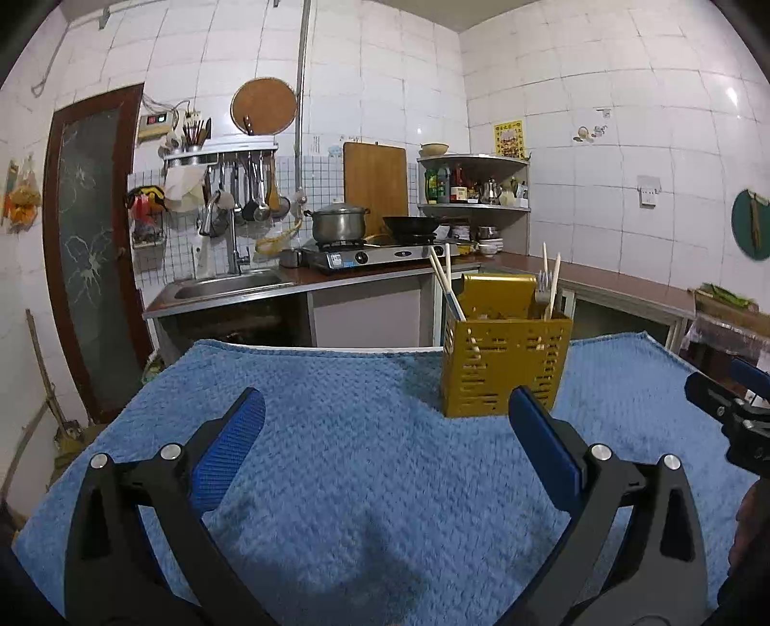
Question: how wide the steel pot near (338, 222) is (cm)?
Answer: 23.7 cm.

Question: Which has the lower depth value, the steel pot near (338, 222) or the blue towel?
Answer: The blue towel.

Question: How distant is the blue towel near (365, 507) from the steel pot near (338, 222) (cm)?
Answer: 117.7 cm.

